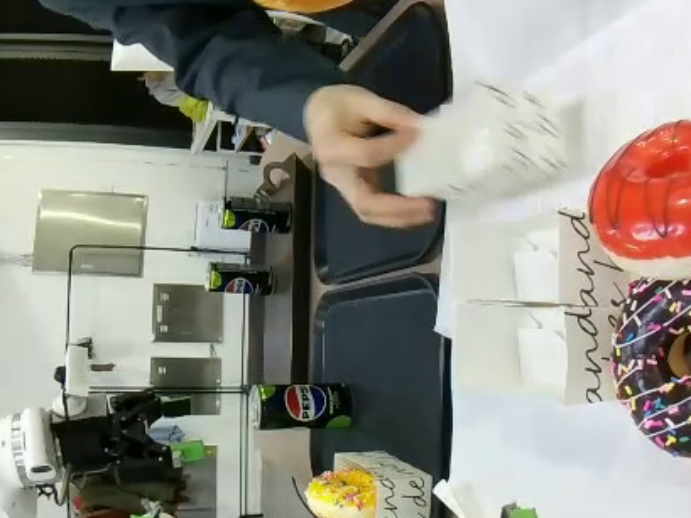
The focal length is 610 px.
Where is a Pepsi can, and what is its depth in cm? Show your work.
Location: (276, 405)
Edge pixels: (250, 407), (352, 405)
Apparent span = sqrt((352 - 250)**2 + (407 - 405)**2) = 102 px
Real span ~ 11.8 cm
Distance from the camera = focal length * real span / apparent span = 610 * 11.8 / 102 = 70.6 cm
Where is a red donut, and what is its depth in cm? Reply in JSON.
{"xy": [686, 198], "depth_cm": 20.0}
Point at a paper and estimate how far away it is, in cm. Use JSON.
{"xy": [637, 29], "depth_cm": 27.3}
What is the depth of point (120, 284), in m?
3.61
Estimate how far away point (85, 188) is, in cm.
350.0
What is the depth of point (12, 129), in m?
3.33
